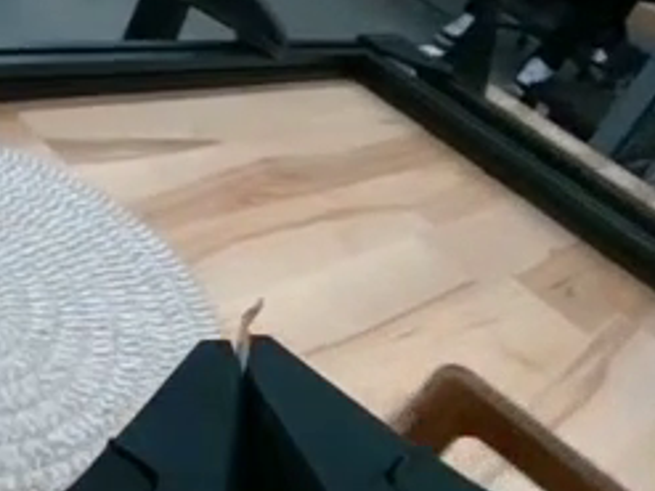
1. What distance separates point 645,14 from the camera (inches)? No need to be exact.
Depth: 64in.
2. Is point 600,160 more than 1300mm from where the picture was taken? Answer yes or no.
no
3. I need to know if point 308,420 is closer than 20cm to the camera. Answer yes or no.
yes
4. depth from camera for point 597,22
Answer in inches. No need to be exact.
It's about 144in away.
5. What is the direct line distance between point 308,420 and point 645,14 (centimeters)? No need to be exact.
About 169cm apart.
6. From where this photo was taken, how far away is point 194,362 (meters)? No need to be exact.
0.10m from the camera.
